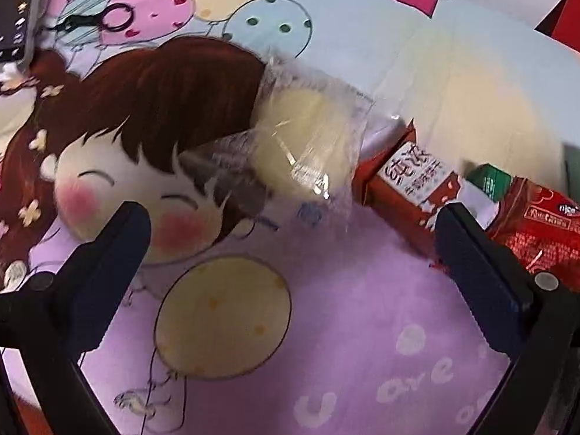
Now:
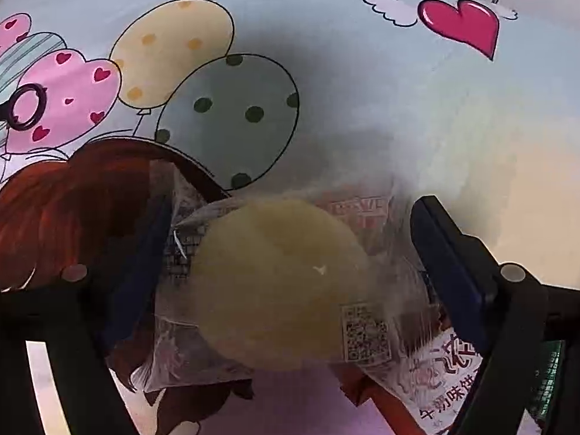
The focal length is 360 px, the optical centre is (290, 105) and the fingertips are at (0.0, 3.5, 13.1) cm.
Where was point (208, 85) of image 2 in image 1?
[255, 11]
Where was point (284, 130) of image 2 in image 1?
[303, 38]
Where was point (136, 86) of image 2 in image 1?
[206, 8]
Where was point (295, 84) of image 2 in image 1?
[309, 15]
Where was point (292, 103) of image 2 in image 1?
[307, 25]
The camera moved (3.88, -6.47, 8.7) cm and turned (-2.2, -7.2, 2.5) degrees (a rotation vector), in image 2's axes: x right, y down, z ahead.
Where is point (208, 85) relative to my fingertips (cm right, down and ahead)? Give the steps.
Same point in image 1: (255, 11)
Lens distortion: small
With the camera's turn undone = (255, 11) rotated by (2.2, 7.2, -2.5) degrees = (296, -3)
Disparity in x = 296 - 208 = 88 px
Pixels from centre = 296 - 290 = 6 px
Depth = (focal length * move right - pixels from centre * move ahead) / disparity = (360 * 3.88 - 6 * 8.7) / 88 = (1396.8 - 52.2) / 88 = 1344.6 / 88 = 15.3 cm
Right of the camera = (x - centre x) * depth / focal length = (208 - 290) * 15.3 / 360 = -3.5 cm
Down from the camera = (y - centre y) * depth / focal length = (85 - 105) * 15.3 / 360 = -0.8 cm
From the fingertips = (right, down, depth) - fingertips = (-3.5, -0.8, 15.3) - (0.0, 3.5, 13.1) = (-3.5, -4.3, 2.2) cm
Would closing now pinch that exact spot? no
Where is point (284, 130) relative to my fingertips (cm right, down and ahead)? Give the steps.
Same point in image 1: (303, 38)
Lens distortion: small
With the camera's turn undone = (303, 38) rotated by (2.2, 7.2, -2.5) degrees = (346, 21)
Disparity in y = 21 - 130 = -109 px
Pixels from centre = 21 - 105 = -84 px
Depth = (focal length * move down - pixels from centre * move ahead) / disparity = (360 * (-6.47) - (-84) * 8.7) / (-109) = (-2329.2 - (-730.8)) / (-109) = -1598.4 / (-109) = 14.7 cm
Right of the camera = (x - centre x) * depth / focal length = (284 - 290) * 14.7 / 360 = -0.2 cm
Down from the camera = (y - centre y) * depth / focal length = (130 - 105) * 14.7 / 360 = 1.0 cm
From the fingertips = (right, down, depth) - fingertips = (-0.2, 1.0, 14.7) - (0.0, 3.5, 13.1) = (-0.2, -2.5, 1.6) cm
Would closing now pinch that exact spot? no
